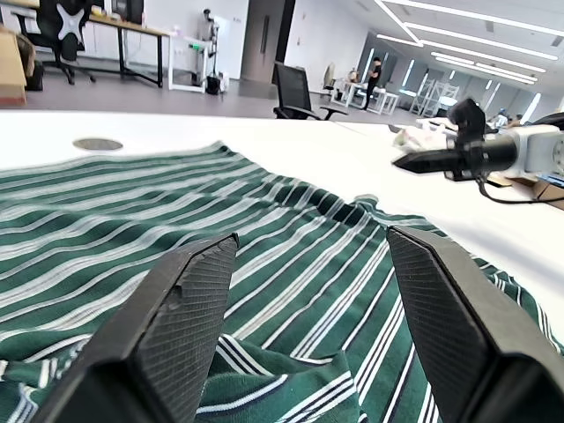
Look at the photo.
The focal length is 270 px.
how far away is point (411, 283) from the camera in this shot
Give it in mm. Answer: 79 mm
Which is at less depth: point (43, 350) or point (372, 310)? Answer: Point (43, 350)
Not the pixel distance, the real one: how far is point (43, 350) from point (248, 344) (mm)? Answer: 104 mm
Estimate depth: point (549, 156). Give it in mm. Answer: 332 mm
